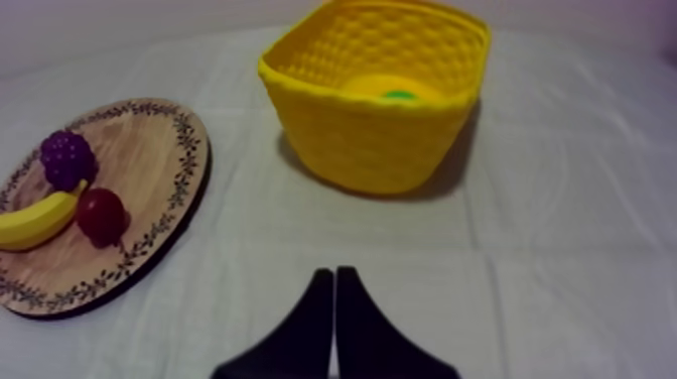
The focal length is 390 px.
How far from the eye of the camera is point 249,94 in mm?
450

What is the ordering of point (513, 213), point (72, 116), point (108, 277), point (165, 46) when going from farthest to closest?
point (165, 46)
point (72, 116)
point (513, 213)
point (108, 277)

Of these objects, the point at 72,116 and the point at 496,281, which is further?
the point at 72,116

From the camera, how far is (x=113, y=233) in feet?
0.955

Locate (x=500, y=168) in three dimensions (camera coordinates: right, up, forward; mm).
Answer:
(144, 21, 357)

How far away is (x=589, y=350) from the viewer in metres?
0.231

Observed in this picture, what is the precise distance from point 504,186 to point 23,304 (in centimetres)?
45.1

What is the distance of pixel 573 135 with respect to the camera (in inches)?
15.33

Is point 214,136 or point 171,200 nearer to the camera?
point 171,200

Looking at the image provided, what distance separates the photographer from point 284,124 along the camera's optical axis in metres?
0.318

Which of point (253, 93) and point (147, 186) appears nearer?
point (147, 186)

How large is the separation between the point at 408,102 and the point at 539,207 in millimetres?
164

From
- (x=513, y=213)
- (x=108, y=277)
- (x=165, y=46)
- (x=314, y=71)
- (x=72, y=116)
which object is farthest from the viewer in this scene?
(x=165, y=46)

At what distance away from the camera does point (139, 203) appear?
1.073 feet

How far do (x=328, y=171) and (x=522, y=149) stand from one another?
20.2cm

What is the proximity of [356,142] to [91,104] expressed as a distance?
42.4cm

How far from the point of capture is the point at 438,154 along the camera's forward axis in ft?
1.007

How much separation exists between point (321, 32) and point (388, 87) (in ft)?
0.340

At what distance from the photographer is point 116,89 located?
485mm

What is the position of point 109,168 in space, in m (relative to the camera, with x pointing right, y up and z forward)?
(-0.261, 0.024, 0.367)

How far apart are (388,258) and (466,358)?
97mm

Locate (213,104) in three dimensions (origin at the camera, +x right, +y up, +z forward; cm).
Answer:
(-16.3, 10.4, 44.1)

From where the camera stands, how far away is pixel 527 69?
48.4 cm
